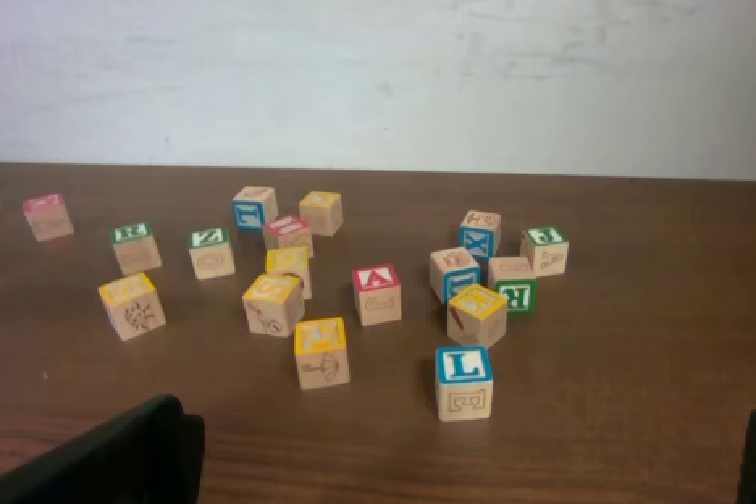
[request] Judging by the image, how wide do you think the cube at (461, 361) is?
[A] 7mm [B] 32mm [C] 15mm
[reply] B
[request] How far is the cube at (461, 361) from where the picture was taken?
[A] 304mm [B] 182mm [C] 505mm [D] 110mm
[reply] A
